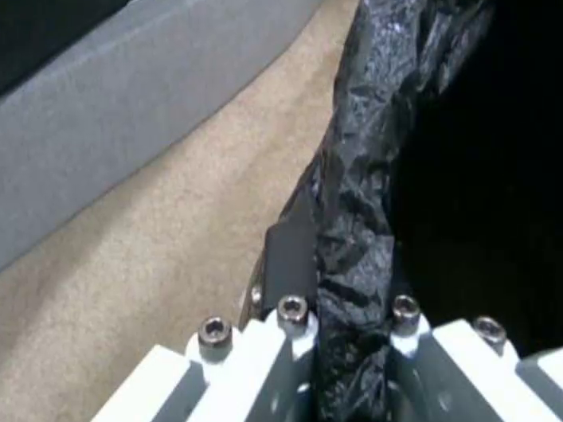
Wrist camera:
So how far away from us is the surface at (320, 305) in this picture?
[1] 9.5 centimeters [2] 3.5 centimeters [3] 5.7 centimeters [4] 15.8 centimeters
[1] 9.5 centimeters
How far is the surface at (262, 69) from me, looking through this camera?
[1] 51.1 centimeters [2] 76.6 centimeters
[2] 76.6 centimeters
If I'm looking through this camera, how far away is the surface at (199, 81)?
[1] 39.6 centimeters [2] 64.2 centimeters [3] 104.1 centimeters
[2] 64.2 centimeters
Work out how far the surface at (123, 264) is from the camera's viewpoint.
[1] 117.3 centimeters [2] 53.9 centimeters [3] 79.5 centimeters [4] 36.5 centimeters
[2] 53.9 centimeters
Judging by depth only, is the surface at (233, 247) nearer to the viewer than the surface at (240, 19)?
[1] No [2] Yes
[2] Yes
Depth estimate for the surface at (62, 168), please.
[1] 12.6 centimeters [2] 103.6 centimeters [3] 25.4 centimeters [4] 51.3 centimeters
[4] 51.3 centimeters
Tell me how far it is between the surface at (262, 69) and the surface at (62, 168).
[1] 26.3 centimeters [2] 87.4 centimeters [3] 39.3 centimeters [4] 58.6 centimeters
[3] 39.3 centimeters
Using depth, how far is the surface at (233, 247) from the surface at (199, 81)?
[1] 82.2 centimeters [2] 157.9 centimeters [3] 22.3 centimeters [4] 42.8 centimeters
[3] 22.3 centimeters
